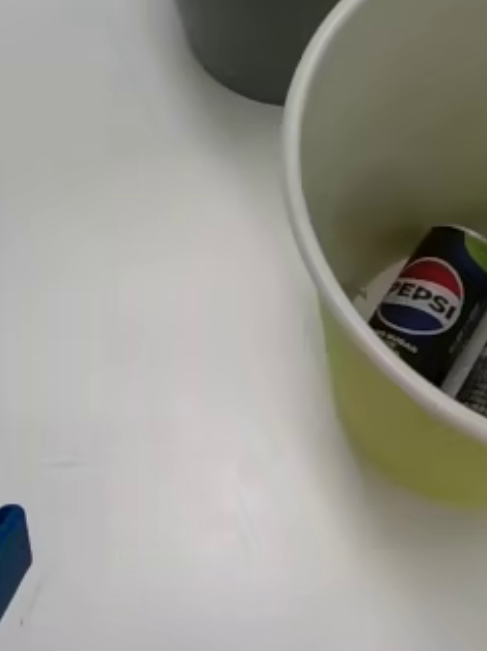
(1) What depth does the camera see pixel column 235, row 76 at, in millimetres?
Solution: approximately 505mm
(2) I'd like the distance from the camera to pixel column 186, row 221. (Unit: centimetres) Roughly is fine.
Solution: approximately 49cm
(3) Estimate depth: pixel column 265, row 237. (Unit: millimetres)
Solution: approximately 487mm
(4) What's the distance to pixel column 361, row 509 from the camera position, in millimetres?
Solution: approximately 429mm
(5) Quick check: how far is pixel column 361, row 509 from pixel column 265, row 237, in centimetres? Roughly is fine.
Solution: approximately 17cm
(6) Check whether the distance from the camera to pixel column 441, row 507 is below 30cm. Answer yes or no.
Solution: no
